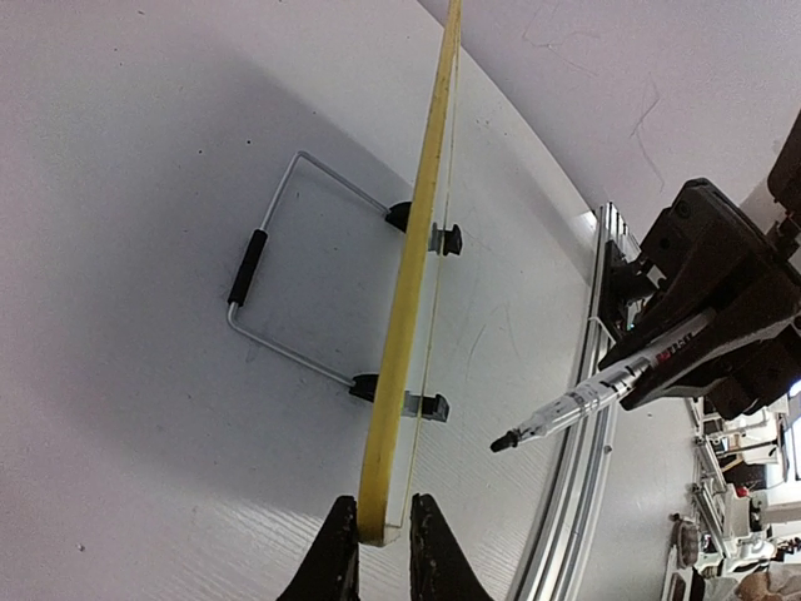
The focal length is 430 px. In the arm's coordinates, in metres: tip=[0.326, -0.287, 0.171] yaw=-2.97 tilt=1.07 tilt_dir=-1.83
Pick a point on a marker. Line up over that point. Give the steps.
Marker: pixel (610, 385)
Going straight down, the gripper lands at: (215, 490)
Error right in the picture ≈ 0.056 m
Error up in the picture ≈ 0.030 m
Picture right, in the arm's axes = (cos(yaw), sin(yaw)) = (cos(-2.97), sin(-2.97)) = (-0.985, -0.171)
Picture up, in the arm's axes = (-sin(yaw), cos(yaw)) = (0.171, -0.985)
Move = error right · picture right + error up · picture up = 0.056 · (-0.985, -0.171) + 0.030 · (0.171, -0.985) = (-0.050, -0.039) m
Target = tip + move = (0.326, -0.287) + (-0.050, -0.039) = (0.276, -0.326) m
Distance to move = √((-0.050)² + (-0.039)²) = 0.063 m
Lined up before moving (within 0.02 m)? 0.063 ≥ 0.02, so no
